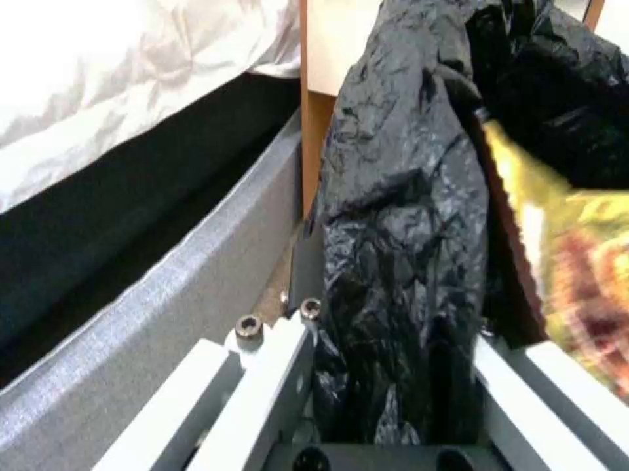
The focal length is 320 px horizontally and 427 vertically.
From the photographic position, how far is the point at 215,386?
0.08 m

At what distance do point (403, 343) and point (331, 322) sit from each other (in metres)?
0.02

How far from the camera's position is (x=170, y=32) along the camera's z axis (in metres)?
0.33

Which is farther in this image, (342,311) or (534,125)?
(534,125)

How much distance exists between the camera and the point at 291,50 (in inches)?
21.55

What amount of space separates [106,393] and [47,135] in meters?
0.22

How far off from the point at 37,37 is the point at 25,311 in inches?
8.42

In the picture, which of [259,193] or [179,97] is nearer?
[179,97]

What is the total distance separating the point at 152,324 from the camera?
38.6cm

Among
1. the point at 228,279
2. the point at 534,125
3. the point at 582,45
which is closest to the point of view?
the point at 582,45

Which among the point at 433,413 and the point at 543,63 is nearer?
the point at 433,413

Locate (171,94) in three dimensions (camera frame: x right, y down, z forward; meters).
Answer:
(-0.161, -0.120, 0.360)

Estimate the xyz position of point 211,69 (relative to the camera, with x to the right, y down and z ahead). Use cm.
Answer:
(-12.3, -15.0, 38.4)

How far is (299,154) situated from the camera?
0.67 meters

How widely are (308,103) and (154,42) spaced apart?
0.977 ft

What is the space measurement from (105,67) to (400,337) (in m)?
0.32

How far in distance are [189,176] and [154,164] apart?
0.189 feet

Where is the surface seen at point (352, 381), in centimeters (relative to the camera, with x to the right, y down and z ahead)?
(1.2, 3.2, 9.4)

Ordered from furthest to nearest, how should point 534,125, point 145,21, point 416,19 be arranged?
point 145,21
point 534,125
point 416,19

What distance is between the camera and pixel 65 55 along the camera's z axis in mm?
253

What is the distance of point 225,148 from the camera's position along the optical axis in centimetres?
50.4

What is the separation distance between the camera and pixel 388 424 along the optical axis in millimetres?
87

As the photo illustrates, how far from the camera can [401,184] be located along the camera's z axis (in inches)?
3.47
